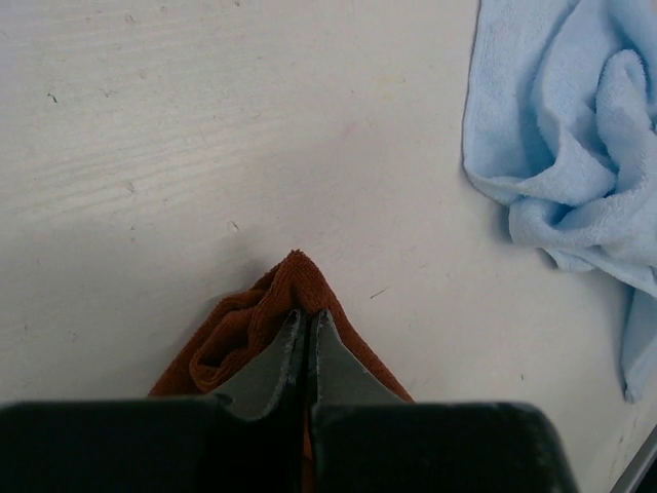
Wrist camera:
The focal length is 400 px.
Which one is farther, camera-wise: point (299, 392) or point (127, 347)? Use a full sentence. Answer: For point (299, 392) versus point (127, 347), the deeper object is point (127, 347).
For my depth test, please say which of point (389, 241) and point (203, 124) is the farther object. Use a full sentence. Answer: Checking point (389, 241) against point (203, 124), the farther from the camera turns out to be point (389, 241).
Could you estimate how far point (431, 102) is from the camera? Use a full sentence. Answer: The z-distance from the camera to point (431, 102) is 0.225 m.
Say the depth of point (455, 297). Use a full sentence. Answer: From the viewpoint of this photo, point (455, 297) is 0.238 m away.
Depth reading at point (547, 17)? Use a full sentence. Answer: Point (547, 17) appears at a camera distance of 0.270 m.
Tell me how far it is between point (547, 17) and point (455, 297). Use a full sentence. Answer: The real-world distance between point (547, 17) and point (455, 297) is approximately 0.203 m.
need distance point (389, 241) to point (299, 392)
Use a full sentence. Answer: Point (389, 241) and point (299, 392) are 0.143 m apart.
